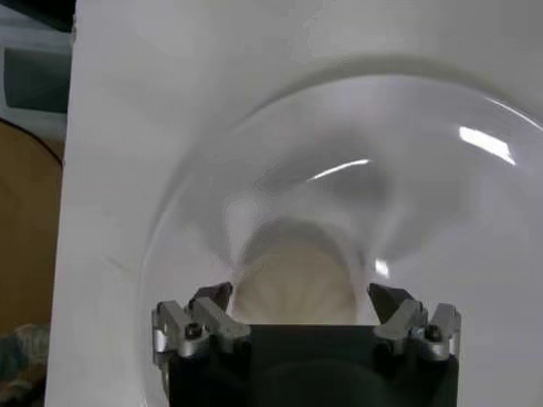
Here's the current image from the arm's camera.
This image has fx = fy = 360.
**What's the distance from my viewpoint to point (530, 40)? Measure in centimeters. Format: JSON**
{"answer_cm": 23.3}

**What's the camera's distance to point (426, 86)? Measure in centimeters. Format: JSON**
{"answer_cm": 21.8}

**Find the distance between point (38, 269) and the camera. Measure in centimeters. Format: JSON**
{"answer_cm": 102.5}

